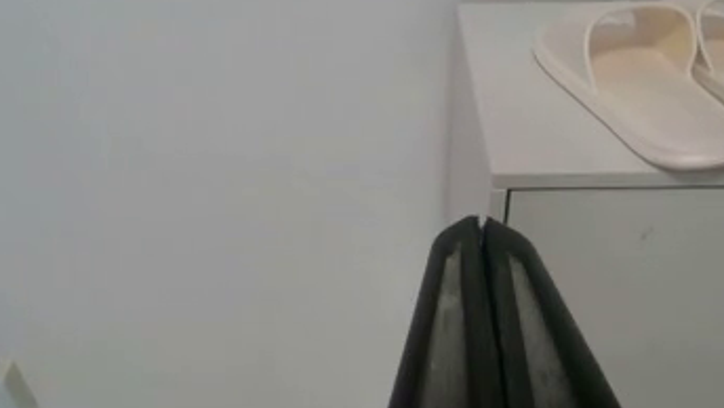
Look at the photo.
estimated 3D distance, the cabinet at (x=678, y=348) to pixel (x=114, y=358) (centimetres) = 57
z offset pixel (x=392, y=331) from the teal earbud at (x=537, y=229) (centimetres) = teal earbud not visible
estimated 3D distance, pixel (x=291, y=348) to pixel (x=594, y=242) (centimetres) = 45
closer to viewer pixel (x=188, y=364) vs pixel (x=413, y=148) = pixel (x=413, y=148)
